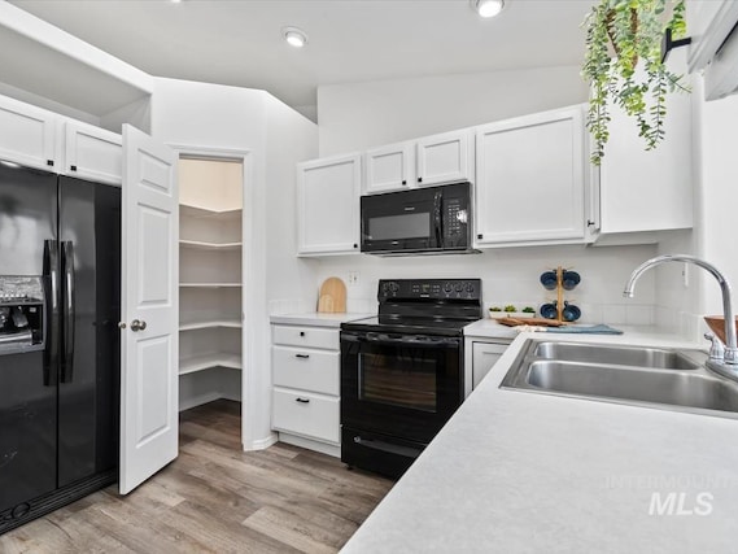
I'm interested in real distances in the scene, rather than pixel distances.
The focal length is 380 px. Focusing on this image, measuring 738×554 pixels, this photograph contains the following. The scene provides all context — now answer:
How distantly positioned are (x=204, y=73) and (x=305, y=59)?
829 millimetres

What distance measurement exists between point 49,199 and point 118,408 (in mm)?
1191

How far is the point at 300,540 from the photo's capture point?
1.67m

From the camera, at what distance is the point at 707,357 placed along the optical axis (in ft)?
4.01

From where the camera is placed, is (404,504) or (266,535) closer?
(404,504)

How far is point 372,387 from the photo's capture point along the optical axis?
2242mm

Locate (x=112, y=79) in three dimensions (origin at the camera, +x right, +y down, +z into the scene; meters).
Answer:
(-1.61, -1.23, 2.28)

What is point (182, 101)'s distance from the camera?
2.46m

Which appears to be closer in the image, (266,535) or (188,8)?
(266,535)

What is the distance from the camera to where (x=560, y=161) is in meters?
2.09

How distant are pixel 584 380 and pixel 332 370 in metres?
1.53

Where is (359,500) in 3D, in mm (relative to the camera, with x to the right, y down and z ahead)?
(-52, 1186, 1997)

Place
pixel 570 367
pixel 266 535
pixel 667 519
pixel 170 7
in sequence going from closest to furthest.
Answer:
1. pixel 667 519
2. pixel 570 367
3. pixel 266 535
4. pixel 170 7

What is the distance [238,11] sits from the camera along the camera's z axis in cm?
210

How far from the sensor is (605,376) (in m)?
1.15

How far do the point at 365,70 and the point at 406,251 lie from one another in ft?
4.63

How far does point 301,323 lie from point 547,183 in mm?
1704

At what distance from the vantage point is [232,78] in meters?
2.90

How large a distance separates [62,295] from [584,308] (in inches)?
113

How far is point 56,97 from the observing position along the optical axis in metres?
2.50

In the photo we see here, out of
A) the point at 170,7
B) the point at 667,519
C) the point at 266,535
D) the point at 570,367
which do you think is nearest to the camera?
the point at 667,519

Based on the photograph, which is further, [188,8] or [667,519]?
[188,8]

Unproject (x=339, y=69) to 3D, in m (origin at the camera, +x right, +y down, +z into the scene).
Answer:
(-0.22, -1.53, 2.76)
